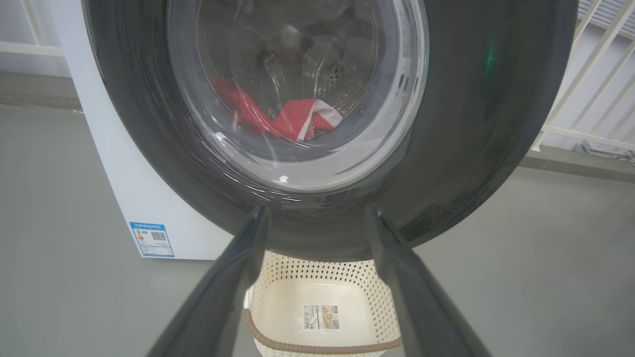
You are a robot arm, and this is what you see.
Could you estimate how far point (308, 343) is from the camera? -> 0.499 m from the camera.
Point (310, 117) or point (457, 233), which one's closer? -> Looks like point (310, 117).
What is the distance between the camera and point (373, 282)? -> About 0.539 m from the camera.
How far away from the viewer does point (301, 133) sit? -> Its depth is about 0.473 m.
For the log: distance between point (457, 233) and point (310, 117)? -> roughly 0.734 m
